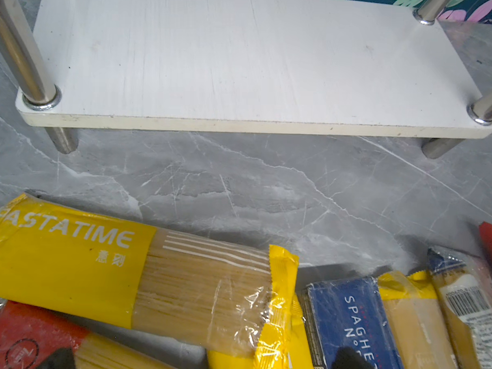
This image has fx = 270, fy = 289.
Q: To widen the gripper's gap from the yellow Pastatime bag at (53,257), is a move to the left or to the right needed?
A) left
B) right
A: B) right
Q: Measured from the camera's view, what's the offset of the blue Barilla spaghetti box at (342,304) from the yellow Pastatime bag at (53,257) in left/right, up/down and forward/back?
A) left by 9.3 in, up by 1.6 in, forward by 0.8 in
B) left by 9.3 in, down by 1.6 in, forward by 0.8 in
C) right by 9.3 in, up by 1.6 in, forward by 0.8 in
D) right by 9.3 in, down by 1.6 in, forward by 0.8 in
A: D) right by 9.3 in, down by 1.6 in, forward by 0.8 in
